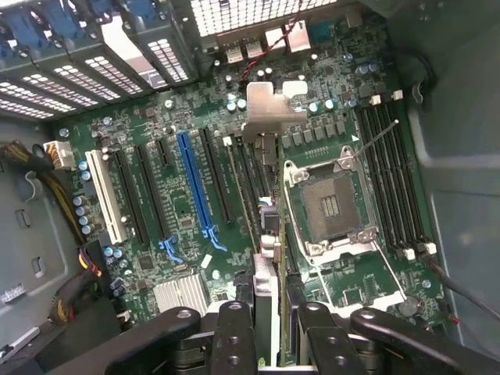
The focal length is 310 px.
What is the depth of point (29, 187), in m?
0.241
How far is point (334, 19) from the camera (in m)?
0.265
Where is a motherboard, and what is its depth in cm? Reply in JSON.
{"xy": [173, 191], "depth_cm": 28.7}
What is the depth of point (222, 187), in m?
0.278
